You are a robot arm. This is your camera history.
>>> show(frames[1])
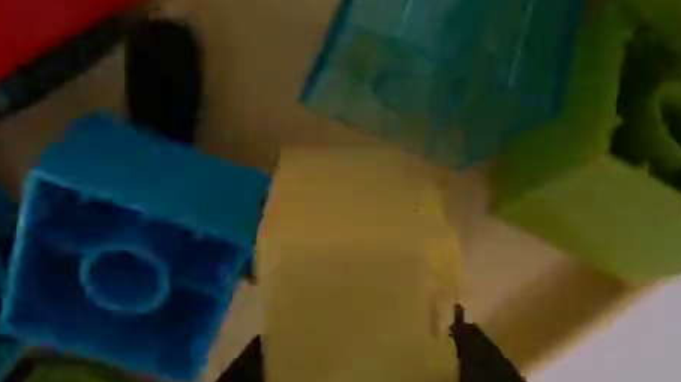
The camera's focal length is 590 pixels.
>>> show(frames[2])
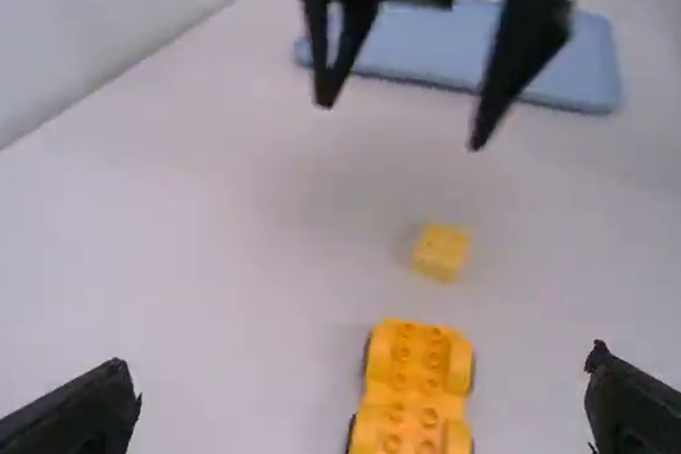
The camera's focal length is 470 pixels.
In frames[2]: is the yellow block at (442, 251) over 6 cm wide No
